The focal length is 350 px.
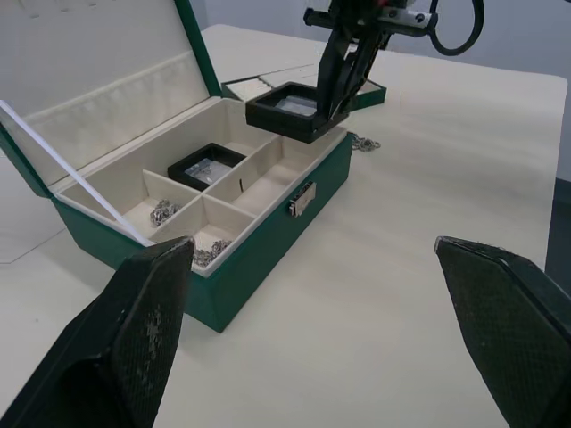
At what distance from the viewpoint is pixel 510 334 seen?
2.73 inches

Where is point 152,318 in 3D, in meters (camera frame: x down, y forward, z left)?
(0.021, 0.069, 0.027)

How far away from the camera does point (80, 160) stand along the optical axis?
1.021 ft

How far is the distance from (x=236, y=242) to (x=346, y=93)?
14.7 centimetres

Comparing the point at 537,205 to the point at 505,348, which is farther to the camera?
the point at 537,205

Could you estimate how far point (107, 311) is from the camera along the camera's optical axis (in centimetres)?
6.2

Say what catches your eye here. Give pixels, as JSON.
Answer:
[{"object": "tray", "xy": [268, 84]}]

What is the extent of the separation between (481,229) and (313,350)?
20.1cm

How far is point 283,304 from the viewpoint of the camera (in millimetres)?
279

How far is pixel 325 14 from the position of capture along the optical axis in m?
0.264

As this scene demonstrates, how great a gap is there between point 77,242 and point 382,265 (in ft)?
0.877

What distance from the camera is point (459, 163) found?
1.340 feet

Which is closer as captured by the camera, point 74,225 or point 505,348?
point 505,348

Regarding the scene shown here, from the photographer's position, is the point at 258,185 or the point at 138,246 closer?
the point at 138,246

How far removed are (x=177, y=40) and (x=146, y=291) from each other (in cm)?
37.4

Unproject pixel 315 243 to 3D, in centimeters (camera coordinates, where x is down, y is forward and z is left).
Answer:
(2.8, 32.8, -2.8)

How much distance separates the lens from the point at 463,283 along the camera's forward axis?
0.287ft

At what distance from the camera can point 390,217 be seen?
1.145 feet
